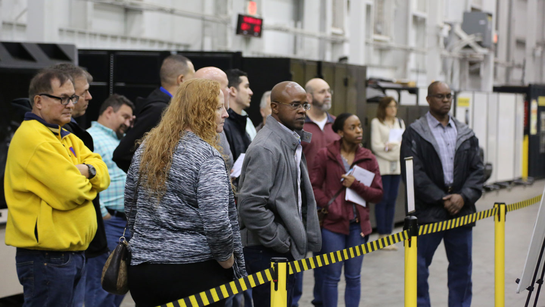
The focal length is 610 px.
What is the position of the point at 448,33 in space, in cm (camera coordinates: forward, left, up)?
(1875, -545, 370)

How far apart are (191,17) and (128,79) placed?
5.79 metres

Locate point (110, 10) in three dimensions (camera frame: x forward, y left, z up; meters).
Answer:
(11.13, 2.97, 2.62)

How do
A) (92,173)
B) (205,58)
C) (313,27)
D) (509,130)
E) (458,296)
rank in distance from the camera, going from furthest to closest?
(313,27) → (509,130) → (205,58) → (458,296) → (92,173)

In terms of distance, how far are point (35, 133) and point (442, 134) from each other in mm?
2789

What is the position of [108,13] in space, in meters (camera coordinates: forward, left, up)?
(11.07, 3.00, 2.55)

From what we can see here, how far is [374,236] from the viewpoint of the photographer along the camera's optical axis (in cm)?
797

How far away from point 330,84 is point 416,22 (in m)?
13.5

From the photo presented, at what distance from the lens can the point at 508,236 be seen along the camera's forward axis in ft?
26.2

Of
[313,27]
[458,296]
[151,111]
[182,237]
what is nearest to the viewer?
[182,237]

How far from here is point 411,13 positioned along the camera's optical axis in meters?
18.4

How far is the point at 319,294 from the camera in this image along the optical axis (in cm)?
473

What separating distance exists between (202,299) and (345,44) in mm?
15142

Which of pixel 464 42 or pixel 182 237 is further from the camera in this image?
pixel 464 42

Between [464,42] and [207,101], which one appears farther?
[464,42]

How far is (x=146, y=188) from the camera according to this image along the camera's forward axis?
8.06 feet

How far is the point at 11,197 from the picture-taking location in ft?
9.50

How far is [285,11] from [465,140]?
1207cm

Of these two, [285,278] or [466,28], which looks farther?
[466,28]

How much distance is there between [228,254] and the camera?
248 cm

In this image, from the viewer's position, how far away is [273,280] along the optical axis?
103 inches

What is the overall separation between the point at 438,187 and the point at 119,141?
2342 mm

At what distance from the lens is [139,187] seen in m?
2.50
